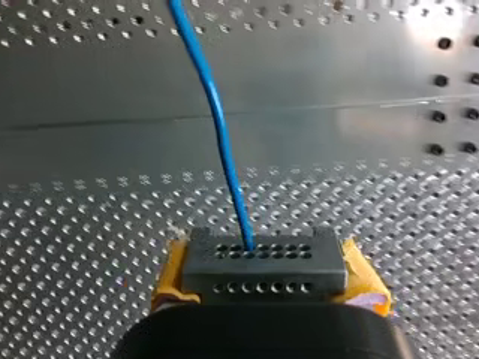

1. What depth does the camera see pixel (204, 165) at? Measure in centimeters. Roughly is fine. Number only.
41
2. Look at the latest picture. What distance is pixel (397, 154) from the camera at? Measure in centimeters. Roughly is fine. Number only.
41
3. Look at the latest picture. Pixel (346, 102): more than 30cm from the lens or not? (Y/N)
Y
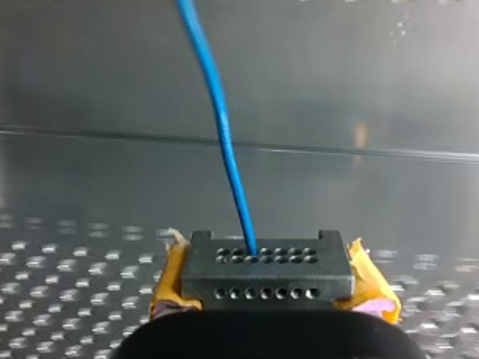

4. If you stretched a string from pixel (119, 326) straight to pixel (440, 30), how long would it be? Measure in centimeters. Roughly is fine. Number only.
24
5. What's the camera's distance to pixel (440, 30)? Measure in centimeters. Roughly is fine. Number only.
20
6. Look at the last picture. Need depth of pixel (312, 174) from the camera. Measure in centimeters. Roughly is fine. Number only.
24
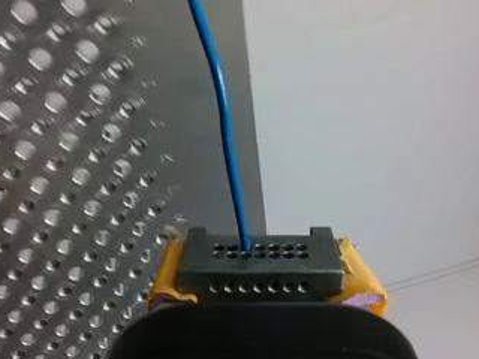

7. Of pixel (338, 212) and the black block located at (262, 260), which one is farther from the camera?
pixel (338, 212)
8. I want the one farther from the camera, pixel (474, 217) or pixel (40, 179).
pixel (474, 217)
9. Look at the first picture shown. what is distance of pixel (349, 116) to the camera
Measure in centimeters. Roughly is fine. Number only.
39
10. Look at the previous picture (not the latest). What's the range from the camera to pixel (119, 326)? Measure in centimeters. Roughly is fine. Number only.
29
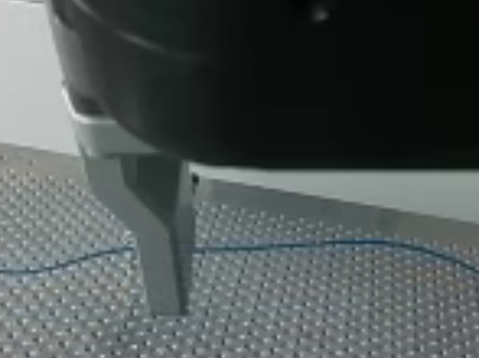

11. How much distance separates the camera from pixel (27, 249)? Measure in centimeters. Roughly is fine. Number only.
89
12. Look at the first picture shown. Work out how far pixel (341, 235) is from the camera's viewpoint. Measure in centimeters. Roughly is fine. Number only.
44
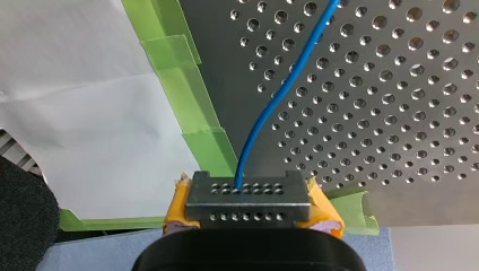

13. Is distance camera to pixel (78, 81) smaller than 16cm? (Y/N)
N
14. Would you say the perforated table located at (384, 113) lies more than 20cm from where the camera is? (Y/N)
Y
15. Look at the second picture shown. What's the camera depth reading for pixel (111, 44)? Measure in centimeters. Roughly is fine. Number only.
24
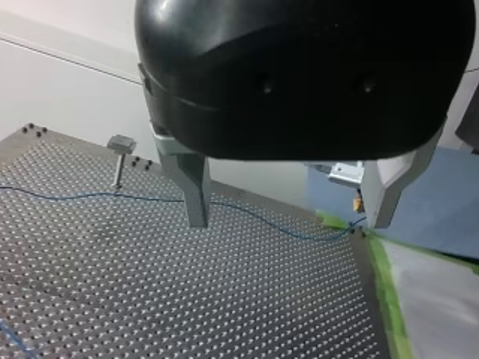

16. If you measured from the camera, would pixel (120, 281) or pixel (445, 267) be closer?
pixel (120, 281)
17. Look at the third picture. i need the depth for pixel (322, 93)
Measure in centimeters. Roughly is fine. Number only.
100
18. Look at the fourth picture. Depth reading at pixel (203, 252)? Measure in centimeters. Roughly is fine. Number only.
92
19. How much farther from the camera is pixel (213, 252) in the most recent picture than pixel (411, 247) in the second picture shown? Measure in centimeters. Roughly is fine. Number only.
59
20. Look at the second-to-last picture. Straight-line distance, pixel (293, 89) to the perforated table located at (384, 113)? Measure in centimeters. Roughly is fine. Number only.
7
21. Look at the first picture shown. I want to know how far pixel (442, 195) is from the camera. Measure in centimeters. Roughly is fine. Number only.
42
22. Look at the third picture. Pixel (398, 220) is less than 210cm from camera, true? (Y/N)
Y
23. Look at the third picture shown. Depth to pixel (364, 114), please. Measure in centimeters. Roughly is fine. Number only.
105
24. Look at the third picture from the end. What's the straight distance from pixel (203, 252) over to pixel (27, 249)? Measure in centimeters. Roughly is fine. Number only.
16
